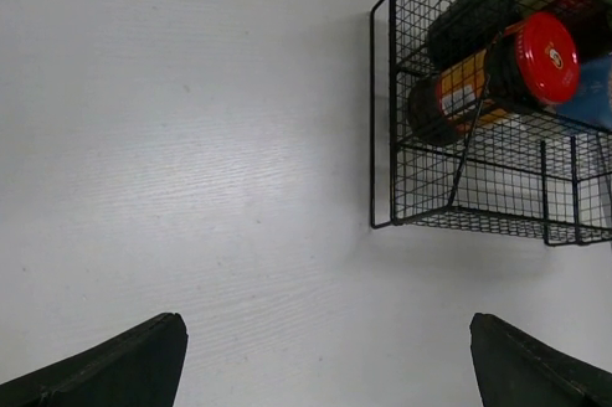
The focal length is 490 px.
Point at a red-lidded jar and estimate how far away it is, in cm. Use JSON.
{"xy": [531, 65], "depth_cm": 33.7}
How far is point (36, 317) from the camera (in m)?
0.334
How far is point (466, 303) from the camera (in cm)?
51.5
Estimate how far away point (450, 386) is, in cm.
49.6
